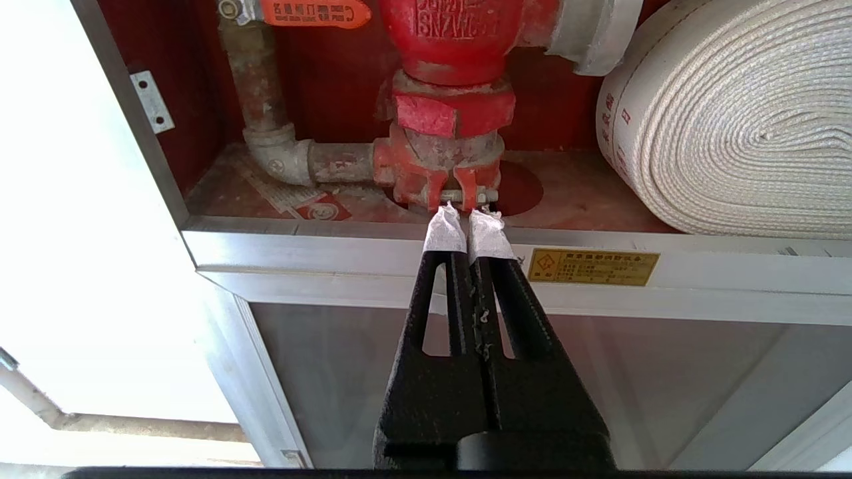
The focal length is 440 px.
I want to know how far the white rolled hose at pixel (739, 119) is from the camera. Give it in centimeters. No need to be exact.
29 cm
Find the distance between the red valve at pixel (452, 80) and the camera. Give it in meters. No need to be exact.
0.29 m
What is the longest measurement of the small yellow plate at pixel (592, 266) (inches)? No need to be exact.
4 in
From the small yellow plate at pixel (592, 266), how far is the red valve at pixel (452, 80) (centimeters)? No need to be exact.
17 cm
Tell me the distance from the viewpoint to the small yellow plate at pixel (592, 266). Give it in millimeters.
323 mm
